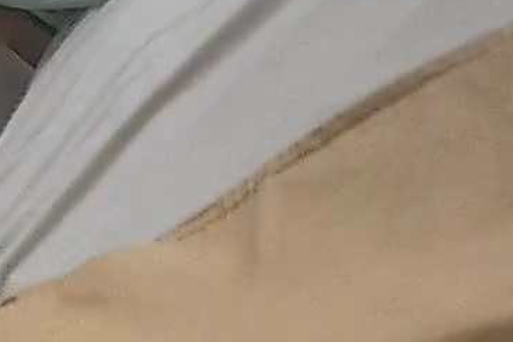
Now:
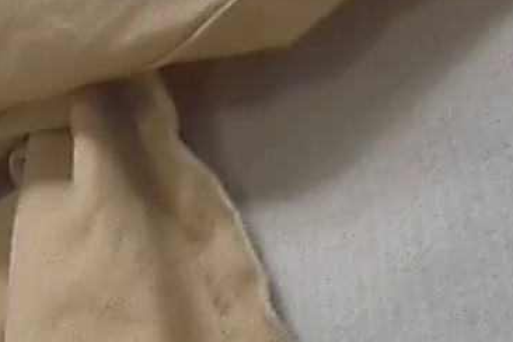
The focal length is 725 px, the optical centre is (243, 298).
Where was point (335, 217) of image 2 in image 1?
out of view
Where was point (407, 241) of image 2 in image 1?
out of view
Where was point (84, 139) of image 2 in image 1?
out of view
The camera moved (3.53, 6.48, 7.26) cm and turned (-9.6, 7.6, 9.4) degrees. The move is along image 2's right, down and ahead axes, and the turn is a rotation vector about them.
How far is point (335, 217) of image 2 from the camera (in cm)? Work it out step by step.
Same point in image 1: out of view, so can't triangulate
Estimated depth ≈ 13.1 cm
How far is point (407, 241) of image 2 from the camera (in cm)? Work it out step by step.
Same point in image 1: out of view, so can't triangulate
Estimated depth ≈ 11.8 cm
